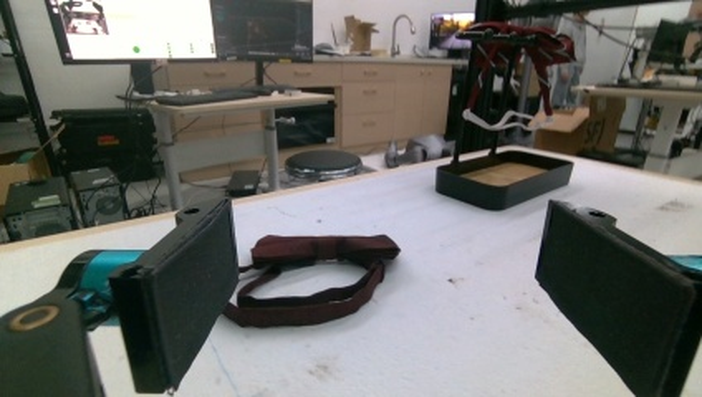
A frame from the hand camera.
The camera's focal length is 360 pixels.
### Depth estimate for pixel (308, 356), please.
[1] 1.8 ft
[2] 2.9 ft
[3] 1.1 ft
[4] 0.7 ft
4

### whats closer to the camera pixel (423, 81) or pixel (264, 48)
[1] pixel (264, 48)
[2] pixel (423, 81)
1

### I wonder if pixel (474, 166) is further away from the camera than pixel (416, 245).
[1] Yes
[2] No
1

### Work out how far pixel (308, 356) is from pixel (416, 245).
[1] 2.0 ft
[2] 0.5 ft
[3] 1.0 ft
[4] 3.8 ft
2

### Depth of pixel (171, 27) from the viewer?
[1] 2.6 ft
[2] 4.8 ft
[3] 9.1 ft
2

### Range to pixel (110, 30)?
[1] 6.8 ft
[2] 4.3 ft
2

### what's the real distance pixel (110, 30) to pixel (171, 27)
[1] 0.8 ft
[2] 1.5 ft
[3] 2.9 ft
[4] 0.4 ft
1

